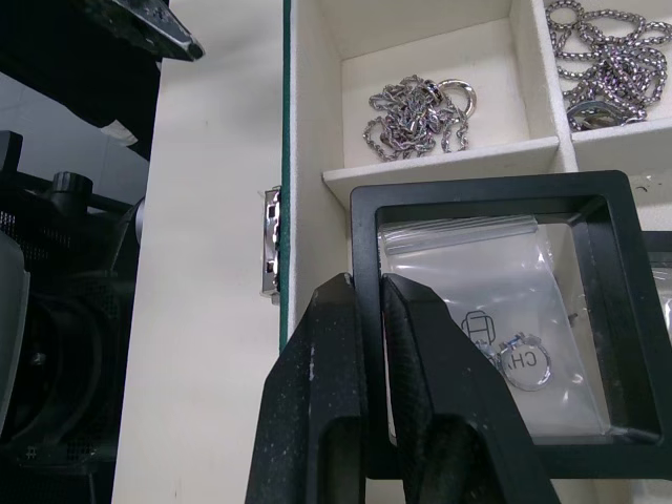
Prompt: Measure the straight-line distance from the spot at pixel column 167, row 117 to the spot at pixel column 476, row 170. [mm]
Response: 172 mm.

Prompt: What's farther from the viewpoint: the spot at pixel column 575, row 456 or the spot at pixel column 167, row 117?
Response: The spot at pixel column 167, row 117.

Prompt: distance camera the spot at pixel column 164, row 290
[mm]
Response: 193 mm.

Prompt: Given the spot at pixel column 121, row 286 and the spot at pixel column 476, row 170, return the one farther from the camera.
Response: The spot at pixel column 121, row 286.

Prompt: Estimate the distance that separates the spot at pixel column 164, row 290 and the spot at pixel column 246, row 74. [mm]
Response: 121 mm.

Prompt: Camera distance of the spot at pixel column 171, row 168 (mm)?
Response: 213 mm.

Prompt: How far off is the spot at pixel column 246, row 74 from whoever took this picture (mm)?
Response: 218 mm.

